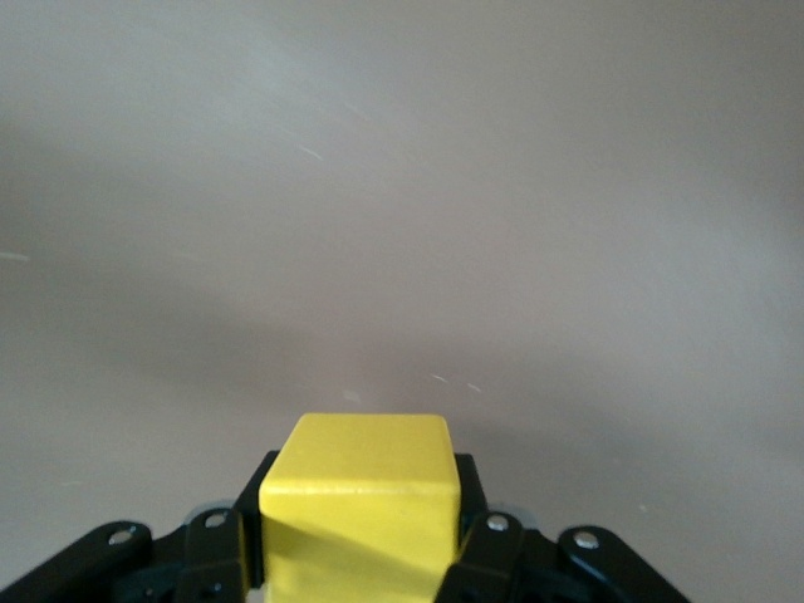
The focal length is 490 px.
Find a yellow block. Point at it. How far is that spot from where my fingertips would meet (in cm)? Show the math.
Where the fingertips would meet: at (373, 480), depth ≈ 16.4 cm
Yellow block: at (361, 489), depth ≈ 11.7 cm
Ahead = object depth - fingertip depth = 11.7 - 16.4 = -4.7 cm
Right of the fingertips ≈ 0.0 cm
Down from the fingertips ≈ -1.5 cm
Total distance = √(ahead² + right² + down²) = √((-4.7)² + 0.0² + (-1.5)²) = 4.9 cm
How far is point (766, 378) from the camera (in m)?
0.280
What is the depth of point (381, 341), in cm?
28.5
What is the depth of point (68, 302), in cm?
28.8
